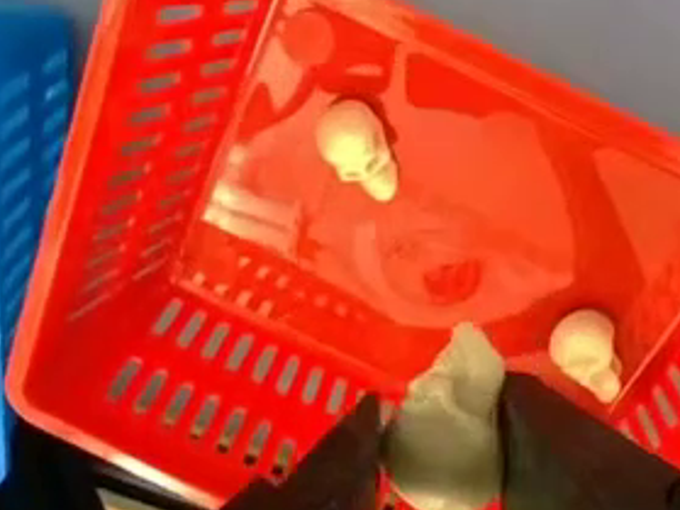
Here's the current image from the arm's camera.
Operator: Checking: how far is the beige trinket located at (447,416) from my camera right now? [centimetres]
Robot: ~10.2cm
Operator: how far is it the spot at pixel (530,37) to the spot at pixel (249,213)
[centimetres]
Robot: ~8.2cm
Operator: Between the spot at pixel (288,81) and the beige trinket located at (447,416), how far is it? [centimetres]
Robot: ~11.2cm
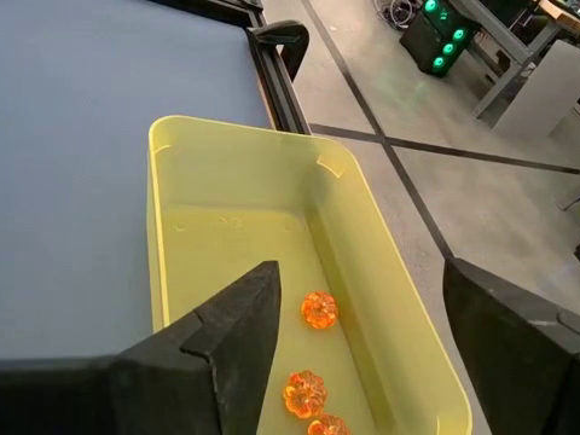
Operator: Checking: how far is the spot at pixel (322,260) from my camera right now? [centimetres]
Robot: ~27.7cm
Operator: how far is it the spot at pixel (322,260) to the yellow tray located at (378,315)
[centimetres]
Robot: ~6.4cm
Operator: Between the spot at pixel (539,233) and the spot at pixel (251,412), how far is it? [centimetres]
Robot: ~250.7cm
